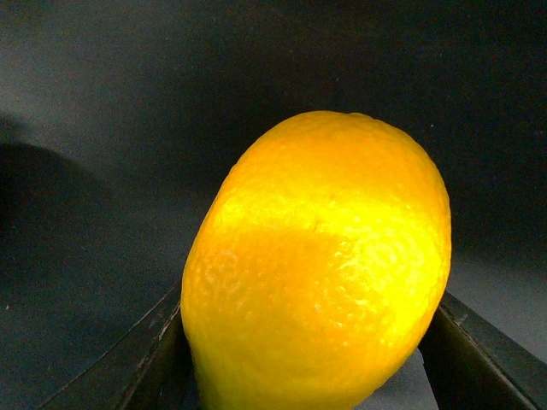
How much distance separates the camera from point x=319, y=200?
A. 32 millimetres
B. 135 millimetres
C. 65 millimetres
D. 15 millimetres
C
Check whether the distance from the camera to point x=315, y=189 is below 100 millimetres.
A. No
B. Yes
B
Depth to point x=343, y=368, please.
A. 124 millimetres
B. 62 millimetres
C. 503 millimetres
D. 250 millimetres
B
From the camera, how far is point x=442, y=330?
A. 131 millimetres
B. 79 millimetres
B
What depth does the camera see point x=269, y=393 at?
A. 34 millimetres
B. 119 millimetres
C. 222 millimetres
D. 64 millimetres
D
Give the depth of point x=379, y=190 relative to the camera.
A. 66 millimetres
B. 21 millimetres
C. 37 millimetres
A
